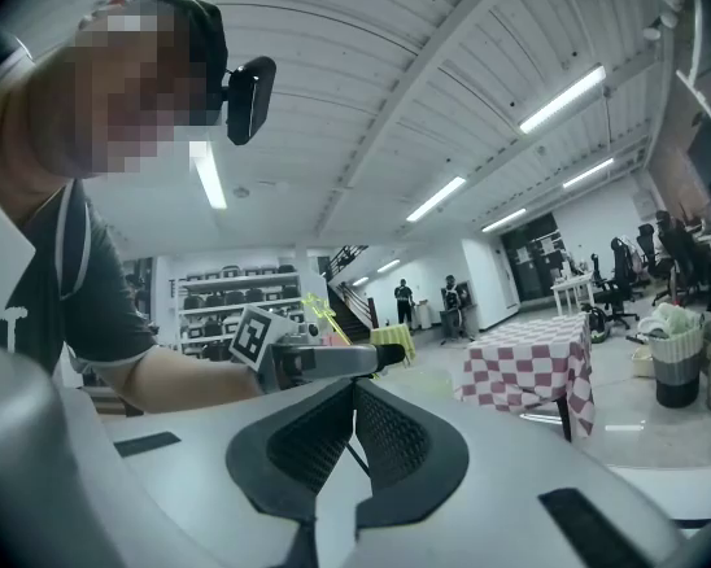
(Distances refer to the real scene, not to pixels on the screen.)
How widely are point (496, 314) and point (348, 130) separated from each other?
16.652 feet

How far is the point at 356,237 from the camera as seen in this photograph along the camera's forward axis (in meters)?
4.306

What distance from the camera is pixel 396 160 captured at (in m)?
2.370

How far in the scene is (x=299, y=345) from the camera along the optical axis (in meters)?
0.196

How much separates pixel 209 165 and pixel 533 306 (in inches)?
295.12

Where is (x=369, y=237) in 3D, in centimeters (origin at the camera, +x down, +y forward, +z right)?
(-106.8, 444.6, 31.3)

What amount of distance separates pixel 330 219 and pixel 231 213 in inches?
65.06

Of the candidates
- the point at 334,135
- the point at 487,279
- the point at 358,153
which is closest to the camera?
the point at 334,135

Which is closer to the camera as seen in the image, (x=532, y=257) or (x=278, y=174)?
(x=278, y=174)

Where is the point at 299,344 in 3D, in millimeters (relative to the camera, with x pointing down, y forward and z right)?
(65, 202, -61)

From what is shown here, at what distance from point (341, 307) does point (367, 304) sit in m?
0.735

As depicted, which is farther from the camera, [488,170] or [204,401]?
[488,170]

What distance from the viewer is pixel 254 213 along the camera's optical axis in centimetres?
295.3

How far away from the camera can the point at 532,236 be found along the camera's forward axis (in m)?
4.346

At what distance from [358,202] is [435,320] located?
3.673 meters

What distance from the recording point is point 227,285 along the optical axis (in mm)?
2949

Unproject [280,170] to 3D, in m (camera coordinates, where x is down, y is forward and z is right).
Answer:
(-1.449, 2.215, -0.963)

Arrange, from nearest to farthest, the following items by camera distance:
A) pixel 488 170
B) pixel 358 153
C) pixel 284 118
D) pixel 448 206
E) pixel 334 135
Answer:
pixel 284 118, pixel 334 135, pixel 358 153, pixel 488 170, pixel 448 206

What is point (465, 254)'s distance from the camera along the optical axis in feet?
13.786

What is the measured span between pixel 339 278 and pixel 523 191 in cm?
517.3

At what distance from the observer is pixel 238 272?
291.8 cm

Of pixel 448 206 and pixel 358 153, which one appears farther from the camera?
pixel 448 206

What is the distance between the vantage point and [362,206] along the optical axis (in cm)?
339.2
